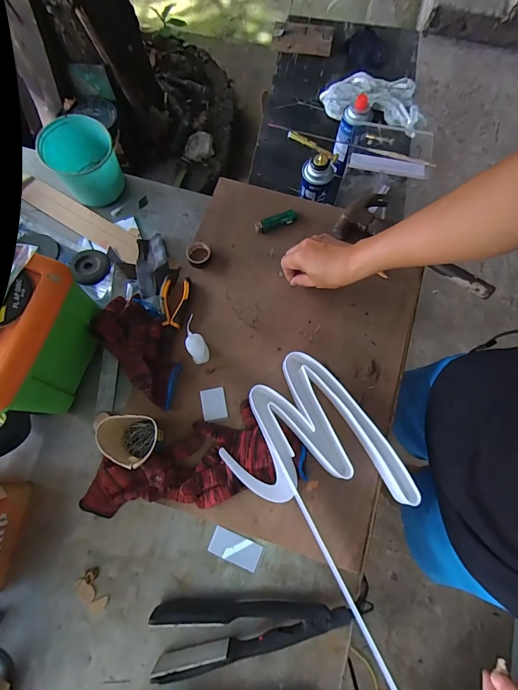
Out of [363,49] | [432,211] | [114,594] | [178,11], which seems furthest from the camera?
[178,11]

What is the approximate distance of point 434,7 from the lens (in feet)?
5.945

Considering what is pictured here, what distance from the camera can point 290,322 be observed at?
62.7 centimetres

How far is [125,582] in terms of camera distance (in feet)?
1.748

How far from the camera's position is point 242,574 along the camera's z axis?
1.739 ft

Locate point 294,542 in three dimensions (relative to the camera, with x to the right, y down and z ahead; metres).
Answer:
(0.052, 0.295, 0.532)

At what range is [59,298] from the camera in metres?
0.464

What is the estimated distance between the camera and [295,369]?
0.568 meters

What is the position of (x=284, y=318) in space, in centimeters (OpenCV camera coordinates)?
(4.5, -4.7, 62.8)

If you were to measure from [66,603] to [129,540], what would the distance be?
11.8cm

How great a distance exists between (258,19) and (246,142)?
4.014ft

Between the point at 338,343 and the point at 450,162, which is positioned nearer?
the point at 338,343

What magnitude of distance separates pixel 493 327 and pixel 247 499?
130.4 centimetres

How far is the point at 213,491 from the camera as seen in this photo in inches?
21.09

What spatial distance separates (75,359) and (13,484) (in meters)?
0.208

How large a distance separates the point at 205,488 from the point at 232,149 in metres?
1.417

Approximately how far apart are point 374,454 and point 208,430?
25.9 centimetres

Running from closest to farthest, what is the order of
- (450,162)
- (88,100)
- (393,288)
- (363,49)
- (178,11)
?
1. (393,288)
2. (363,49)
3. (88,100)
4. (450,162)
5. (178,11)

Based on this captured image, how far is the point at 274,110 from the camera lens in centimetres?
99.7

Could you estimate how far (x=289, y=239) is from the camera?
67.3 centimetres

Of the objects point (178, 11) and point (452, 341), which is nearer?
point (452, 341)

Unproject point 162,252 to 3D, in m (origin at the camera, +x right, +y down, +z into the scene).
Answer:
(-0.177, -0.170, 0.652)

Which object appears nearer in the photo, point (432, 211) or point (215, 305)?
point (432, 211)
